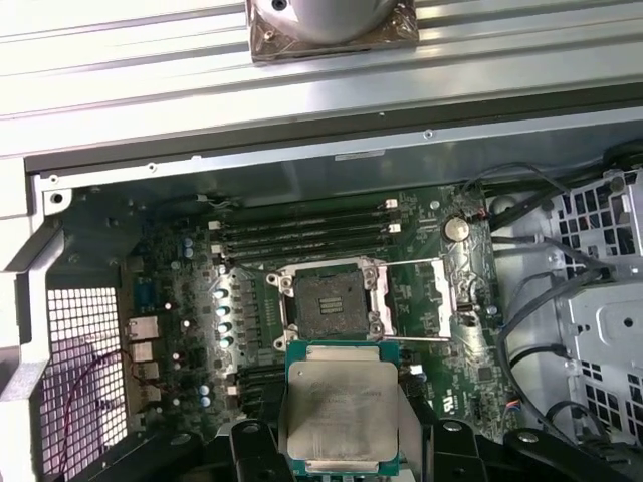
depth of the small flat square chip located at (342,416)
Round it. Don't use digits.
=> Fifteen centimetres.
Can you see whether the spot at pixel (611,253) or the spot at pixel (356,370) is farther from the camera?
=> The spot at pixel (611,253).
Distance from the thin grey metal cpu cover located at (443,298) to the spot at pixel (356,370)? Round it. Don't use digits.
=> Twenty centimetres.
Roughly how far is the dark-framed square socket located at (327,302) from the spot at pixel (430,129) in the actual scene? Round it. Don't use digits.
=> Eighteen centimetres.
Q: distance between the small flat square chip located at (342,416) and the spot at pixel (611,253)? Round it. Don't use digits.
=> Twenty-five centimetres.
